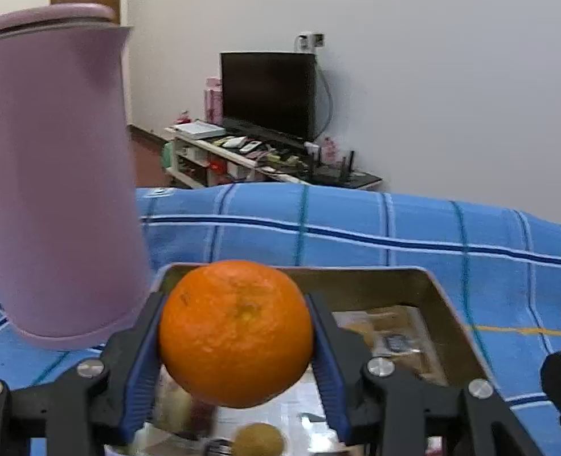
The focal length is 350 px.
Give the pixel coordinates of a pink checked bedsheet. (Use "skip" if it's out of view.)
skip
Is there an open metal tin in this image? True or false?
True.
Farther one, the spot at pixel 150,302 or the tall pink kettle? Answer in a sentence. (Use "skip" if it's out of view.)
As for the spot at pixel 150,302 and the tall pink kettle, the farther away is the tall pink kettle.
